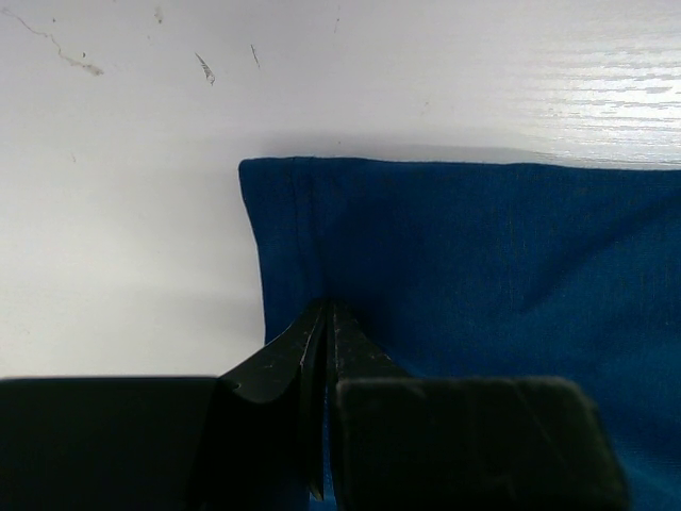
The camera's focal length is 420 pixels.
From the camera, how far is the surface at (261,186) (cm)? 14.6
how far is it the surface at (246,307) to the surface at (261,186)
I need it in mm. 48
